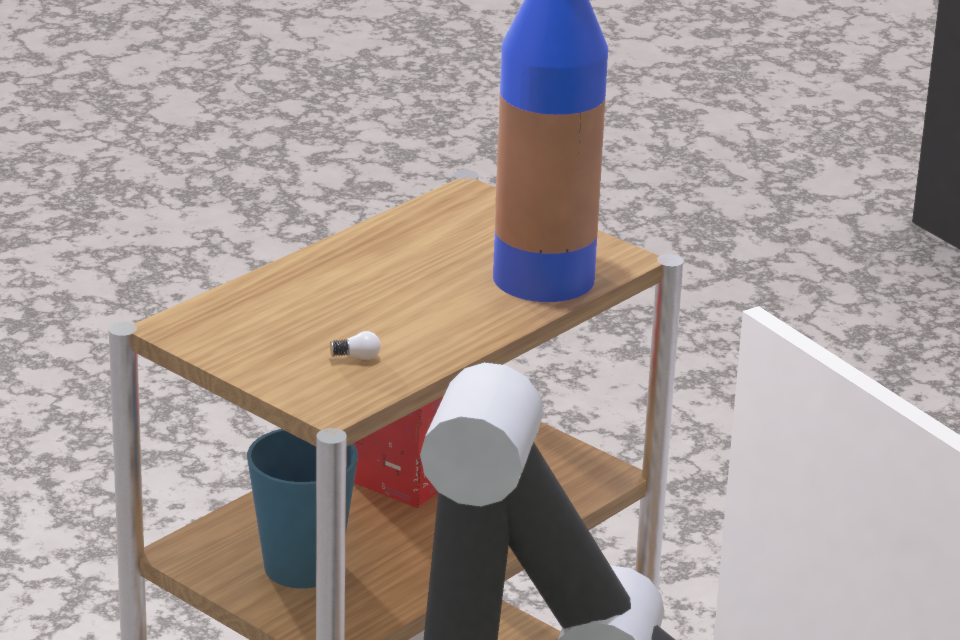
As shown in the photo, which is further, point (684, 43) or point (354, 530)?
point (684, 43)

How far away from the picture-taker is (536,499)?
5.405 ft

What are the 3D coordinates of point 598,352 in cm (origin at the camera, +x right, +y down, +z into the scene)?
(20.2, 5.6, 461.2)

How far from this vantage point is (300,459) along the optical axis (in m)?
1.998

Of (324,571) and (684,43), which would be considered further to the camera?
(684,43)

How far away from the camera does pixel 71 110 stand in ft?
17.782

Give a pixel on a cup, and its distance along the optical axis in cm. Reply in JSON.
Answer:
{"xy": [289, 504], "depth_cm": 193.3}

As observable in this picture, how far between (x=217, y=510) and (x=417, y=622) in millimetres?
207

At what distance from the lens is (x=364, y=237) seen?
205.8 cm

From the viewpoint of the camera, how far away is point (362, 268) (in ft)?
6.605

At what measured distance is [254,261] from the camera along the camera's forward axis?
486.7cm

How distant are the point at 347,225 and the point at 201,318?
3075mm

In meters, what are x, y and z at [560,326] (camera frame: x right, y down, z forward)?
(0.058, 0.005, 1.960)

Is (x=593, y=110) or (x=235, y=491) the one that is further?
(x=235, y=491)

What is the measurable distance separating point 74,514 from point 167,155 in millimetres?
1291

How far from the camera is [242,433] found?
4.339 meters

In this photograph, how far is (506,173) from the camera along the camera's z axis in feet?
6.378

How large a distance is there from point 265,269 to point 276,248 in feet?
9.572
